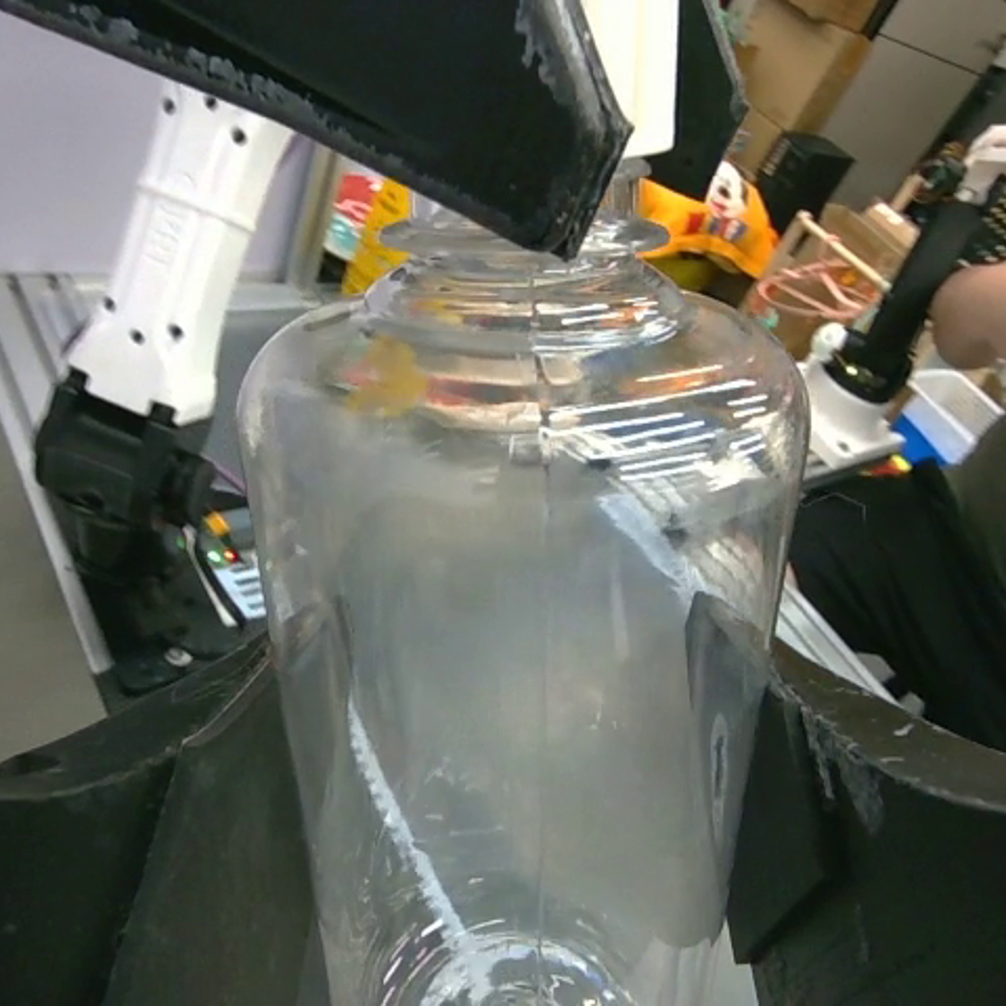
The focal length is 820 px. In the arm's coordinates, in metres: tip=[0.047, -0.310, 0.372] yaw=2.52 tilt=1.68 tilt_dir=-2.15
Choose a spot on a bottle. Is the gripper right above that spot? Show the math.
Bottle: pixel (516, 455)
Going straight down, the gripper lands: below the image
Offset right in the image ≈ -0.022 m
Offset up in the image ≈ -0.040 m (measured parallel to the ground, though from here the point appears above the landing spot)
Image right, in the arm's axes = (cos(yaw), sin(yaw)) = (cos(2.52), sin(2.52)) = (-0.813, 0.582)
Image up, in the arm's axes = (-sin(yaw), cos(yaw)) = (-0.582, -0.813)
Move = offset right × image right + offset up × image up = -0.022 × (-0.813, 0.582) + (-0.040) × (-0.582, -0.813) = (0.041, 0.020) m
New position = tip + move = (0.047, -0.310) + (0.041, 0.020) = (0.088, -0.290) m
Length of the move = √(0.041² + 0.020²) = 0.046 m
Lined up (within 0.02 m)? 0.046 ≥ 0.02, so no
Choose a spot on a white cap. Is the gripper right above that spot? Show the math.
White cap: pixel (633, 30)
Going straight down, the gripper lands: below the image
Offset right in the image ≈ -0.020 m
Offset up in the image ≈ -0.007 m (measured parallel to the ground, though from here the point appears above the landing spot)
Image right, in the arm's axes = (cos(yaw), sin(yaw)) = (cos(2.52), sin(2.52)) = (-0.813, 0.582)
Image up, in the arm's axes = (-sin(yaw), cos(yaw)) = (-0.582, -0.813)
Move = offset right × image right + offset up × image up = -0.020 × (-0.813, 0.582) + (-0.007) × (-0.582, -0.813) = (0.020, -0.006) m
New position = tip + move = (0.047, -0.310) + (0.020, -0.006) = (0.067, -0.316) m
Length of the move = √(0.020² + (-0.006)²) = 0.021 m
Lined up (within 0.02 m)? 0.021 ≥ 0.02, so no
